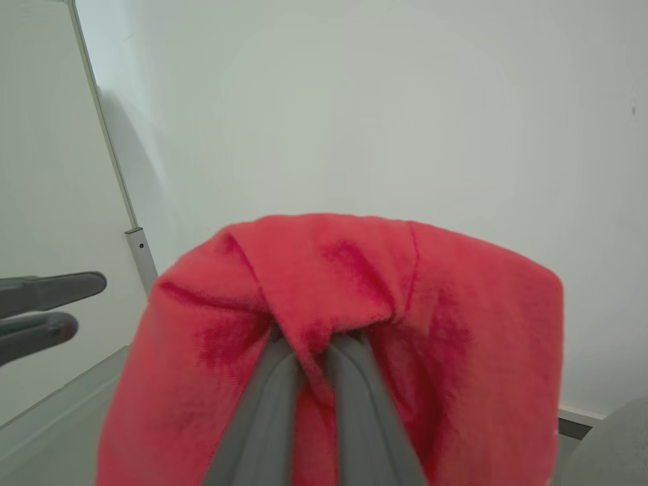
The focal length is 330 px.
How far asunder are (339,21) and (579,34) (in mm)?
340

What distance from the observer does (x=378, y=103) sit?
0.557 m

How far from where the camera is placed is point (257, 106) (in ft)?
2.194

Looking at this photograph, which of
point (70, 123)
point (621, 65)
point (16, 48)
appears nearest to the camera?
point (621, 65)

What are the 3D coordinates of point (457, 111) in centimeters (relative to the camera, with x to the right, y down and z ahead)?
(20.4, -20.2, 50.7)

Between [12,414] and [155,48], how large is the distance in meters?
0.846

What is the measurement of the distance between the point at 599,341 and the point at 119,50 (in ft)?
3.864

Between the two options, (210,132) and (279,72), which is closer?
(279,72)

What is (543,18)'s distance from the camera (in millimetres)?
416

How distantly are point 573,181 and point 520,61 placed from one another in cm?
18.6

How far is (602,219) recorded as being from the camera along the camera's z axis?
47.3 centimetres

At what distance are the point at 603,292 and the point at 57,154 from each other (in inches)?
40.99

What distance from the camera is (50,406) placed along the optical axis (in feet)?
2.336

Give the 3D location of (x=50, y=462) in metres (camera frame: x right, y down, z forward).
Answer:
(-0.528, 0.424, 0.609)

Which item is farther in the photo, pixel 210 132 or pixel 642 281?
pixel 210 132

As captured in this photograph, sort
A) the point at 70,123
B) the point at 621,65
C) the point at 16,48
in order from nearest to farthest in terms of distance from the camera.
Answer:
the point at 621,65, the point at 16,48, the point at 70,123

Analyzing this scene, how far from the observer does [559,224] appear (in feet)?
1.647

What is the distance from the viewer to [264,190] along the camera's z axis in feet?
2.441

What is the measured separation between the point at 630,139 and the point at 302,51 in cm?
51.2

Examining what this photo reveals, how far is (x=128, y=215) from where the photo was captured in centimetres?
81.9

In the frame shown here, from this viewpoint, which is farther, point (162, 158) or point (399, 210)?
point (162, 158)

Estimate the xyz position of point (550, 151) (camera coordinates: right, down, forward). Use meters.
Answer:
(0.325, -0.132, 0.471)

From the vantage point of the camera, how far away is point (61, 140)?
67.2 cm
